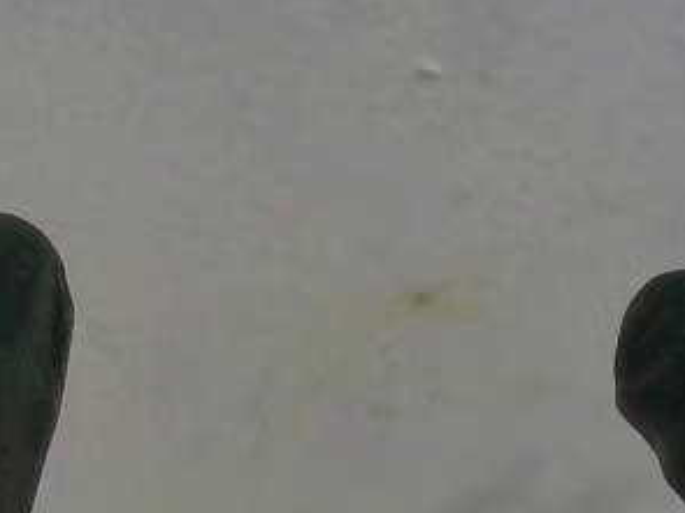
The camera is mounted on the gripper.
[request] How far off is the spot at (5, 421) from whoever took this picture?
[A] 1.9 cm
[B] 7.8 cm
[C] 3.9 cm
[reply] B
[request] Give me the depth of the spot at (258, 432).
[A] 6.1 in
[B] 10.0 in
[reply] B
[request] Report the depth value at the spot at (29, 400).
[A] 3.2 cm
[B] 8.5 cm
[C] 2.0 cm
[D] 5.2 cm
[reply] B
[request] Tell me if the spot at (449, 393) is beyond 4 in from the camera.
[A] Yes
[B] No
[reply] A
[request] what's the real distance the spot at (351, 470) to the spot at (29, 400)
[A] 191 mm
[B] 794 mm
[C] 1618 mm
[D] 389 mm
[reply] A
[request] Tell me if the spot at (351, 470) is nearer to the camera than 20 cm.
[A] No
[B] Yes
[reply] A
